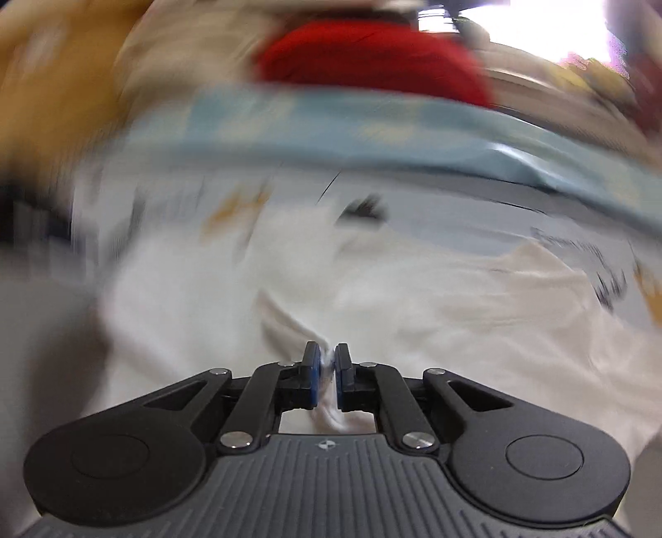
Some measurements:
camera-to-pixel column 495, row 256 distance - 32.4 centimetres
distance camera to pixel column 232, row 241 - 35.8 centimetres
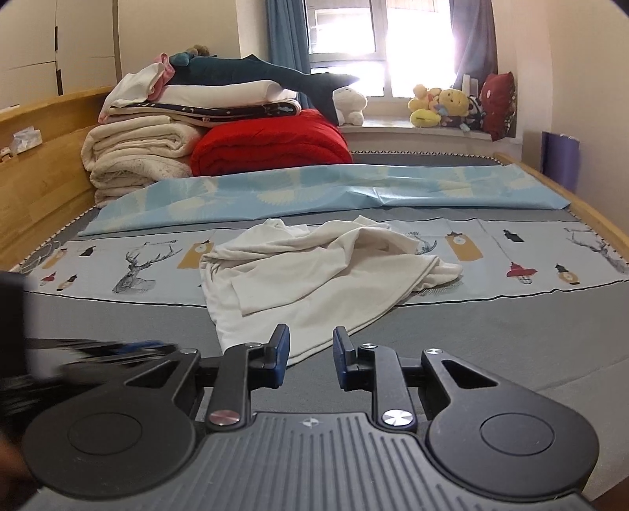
camera-to-pixel column 407, row 53 distance - 169.1 centimetres
distance camera to pixel column 323, row 48 - 180.5 centimetres
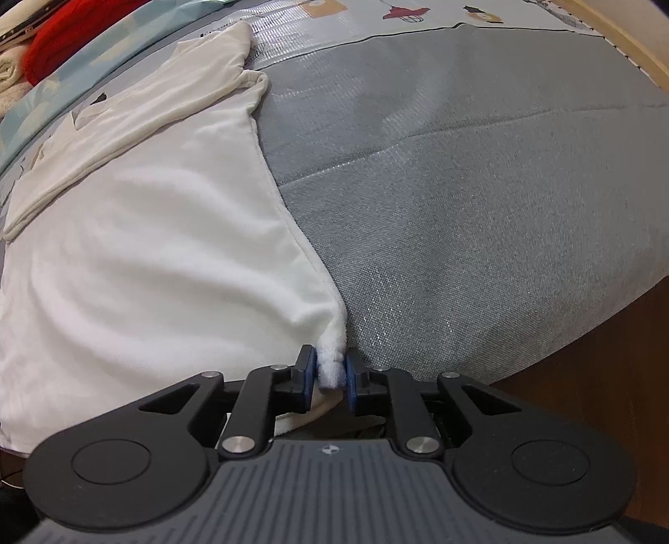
camera-to-pixel column 377, row 290 distance - 17.5 centimetres
distance camera to pixel column 496, row 356 - 15.2 centimetres
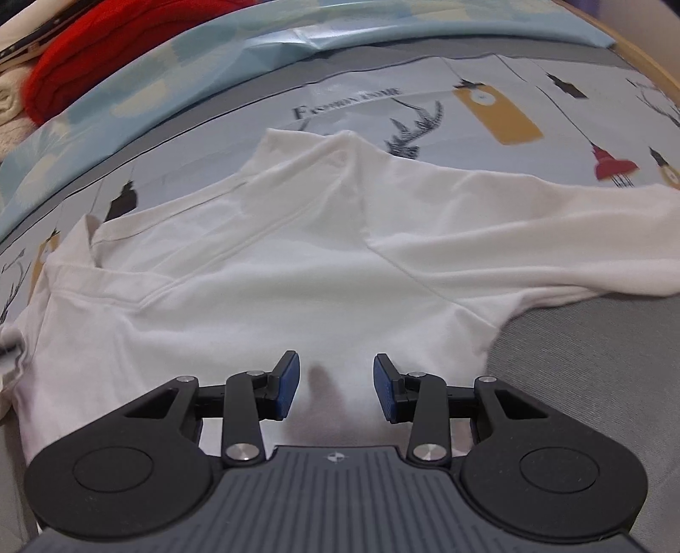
camera-to-pixel column 218, row 67 distance - 38.2 centimetres
distance camera to pixel column 145, row 74 - 42.2 centimetres
